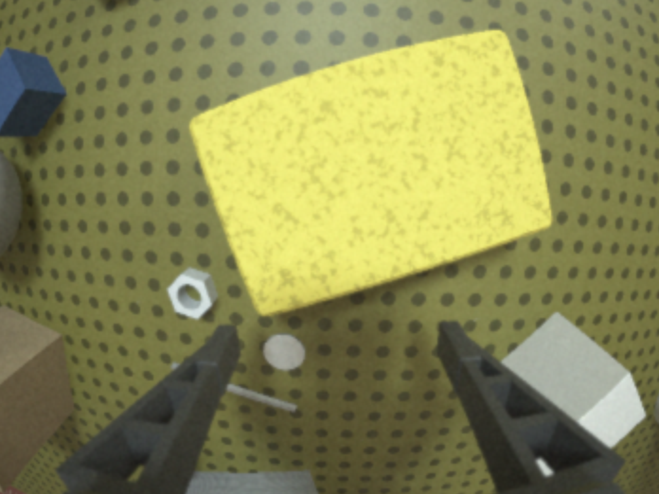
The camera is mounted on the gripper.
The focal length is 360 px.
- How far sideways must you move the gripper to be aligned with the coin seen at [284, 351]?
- 1.0 in left
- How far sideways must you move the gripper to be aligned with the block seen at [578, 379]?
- 4.1 in right
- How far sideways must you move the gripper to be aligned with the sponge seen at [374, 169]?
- 0.4 in right
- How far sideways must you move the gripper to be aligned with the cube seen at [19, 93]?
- 5.6 in left
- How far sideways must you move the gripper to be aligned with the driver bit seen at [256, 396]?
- 1.7 in left
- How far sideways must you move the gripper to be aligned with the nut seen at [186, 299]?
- 2.8 in left
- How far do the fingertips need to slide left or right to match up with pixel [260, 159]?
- 1.0 in left
